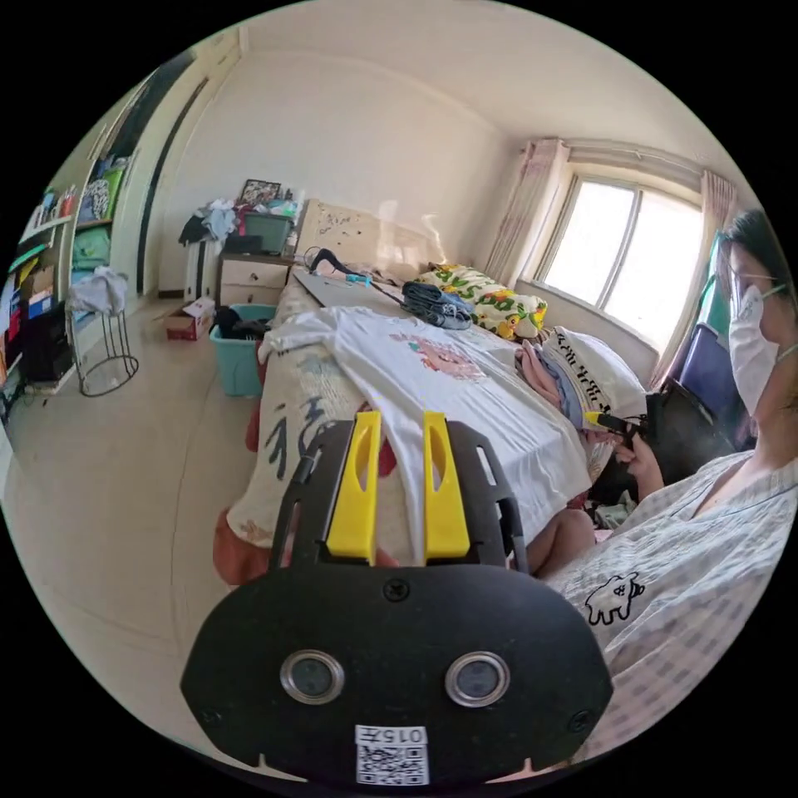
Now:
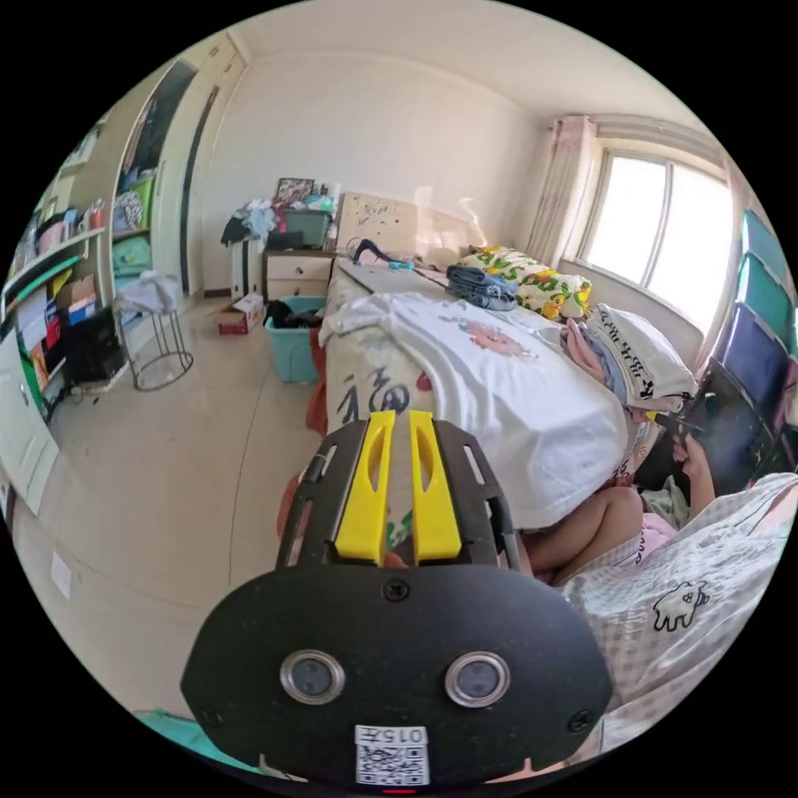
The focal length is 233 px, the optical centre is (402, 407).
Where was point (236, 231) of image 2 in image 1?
[195, 231]
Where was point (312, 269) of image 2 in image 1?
[268, 276]
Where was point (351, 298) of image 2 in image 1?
[298, 311]
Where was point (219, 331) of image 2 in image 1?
[167, 335]
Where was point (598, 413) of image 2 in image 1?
[552, 437]
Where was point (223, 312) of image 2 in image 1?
[172, 315]
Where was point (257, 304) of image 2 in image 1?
[208, 309]
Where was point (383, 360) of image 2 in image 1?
[319, 387]
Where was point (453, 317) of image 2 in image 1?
[403, 335]
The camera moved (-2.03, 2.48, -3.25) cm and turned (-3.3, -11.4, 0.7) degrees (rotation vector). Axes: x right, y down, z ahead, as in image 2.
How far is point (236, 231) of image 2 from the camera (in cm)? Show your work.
Same point in image 1: (195, 231)
Lens distortion: too large to triangulate
Depth ≈ 112.7 cm
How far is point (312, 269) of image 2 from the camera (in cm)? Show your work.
Same point in image 1: (268, 276)
Lens distortion: too large to triangulate
Depth ≈ 151.1 cm
